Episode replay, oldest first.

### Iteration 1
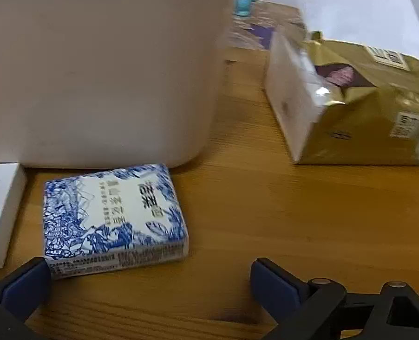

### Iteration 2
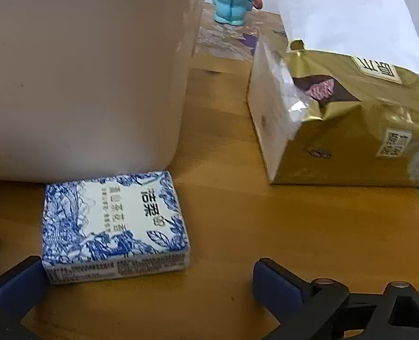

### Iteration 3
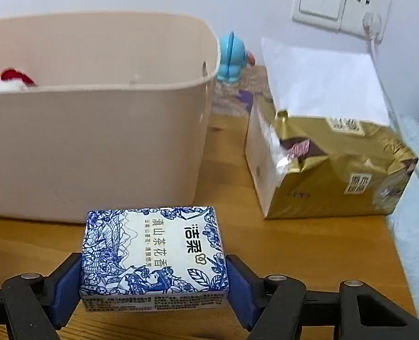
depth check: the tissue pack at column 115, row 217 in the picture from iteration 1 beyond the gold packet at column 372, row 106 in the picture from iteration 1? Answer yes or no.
no

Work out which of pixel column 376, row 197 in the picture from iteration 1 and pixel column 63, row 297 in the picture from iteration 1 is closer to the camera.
pixel column 63, row 297 in the picture from iteration 1

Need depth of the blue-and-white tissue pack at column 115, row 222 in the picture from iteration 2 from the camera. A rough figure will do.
about 6 in

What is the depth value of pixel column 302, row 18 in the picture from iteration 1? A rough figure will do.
about 8 in

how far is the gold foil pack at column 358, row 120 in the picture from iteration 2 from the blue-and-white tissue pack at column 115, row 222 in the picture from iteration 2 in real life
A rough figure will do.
about 5 in

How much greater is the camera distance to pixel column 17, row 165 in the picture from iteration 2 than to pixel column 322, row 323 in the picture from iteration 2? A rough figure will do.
about 3 in

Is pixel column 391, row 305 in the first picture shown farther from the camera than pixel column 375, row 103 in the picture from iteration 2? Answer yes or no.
no

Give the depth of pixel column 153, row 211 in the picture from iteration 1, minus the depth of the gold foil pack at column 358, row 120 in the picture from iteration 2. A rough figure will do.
-1 in

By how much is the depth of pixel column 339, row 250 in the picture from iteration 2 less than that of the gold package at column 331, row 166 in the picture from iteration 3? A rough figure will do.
3 in

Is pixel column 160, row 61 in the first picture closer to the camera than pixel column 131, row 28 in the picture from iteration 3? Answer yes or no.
yes

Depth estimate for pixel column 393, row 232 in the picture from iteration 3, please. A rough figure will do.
about 11 in

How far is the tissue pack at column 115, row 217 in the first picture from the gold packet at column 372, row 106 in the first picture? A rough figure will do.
about 6 in

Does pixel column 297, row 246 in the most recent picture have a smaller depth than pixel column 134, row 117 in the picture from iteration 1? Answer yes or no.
no

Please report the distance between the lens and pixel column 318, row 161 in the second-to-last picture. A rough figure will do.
about 8 in

